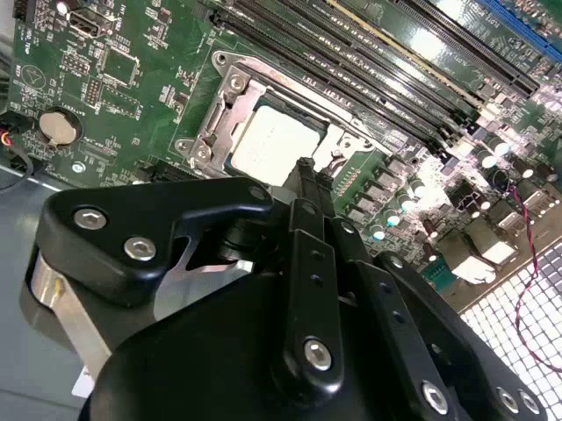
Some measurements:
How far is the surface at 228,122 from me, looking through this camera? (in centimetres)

8.9 centimetres

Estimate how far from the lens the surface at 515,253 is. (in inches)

3.9 inches

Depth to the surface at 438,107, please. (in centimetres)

8.8 centimetres

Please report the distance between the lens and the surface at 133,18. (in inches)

3.1 inches

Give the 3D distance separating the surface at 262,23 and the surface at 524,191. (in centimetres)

8.4 centimetres

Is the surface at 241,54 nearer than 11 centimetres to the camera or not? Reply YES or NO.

YES

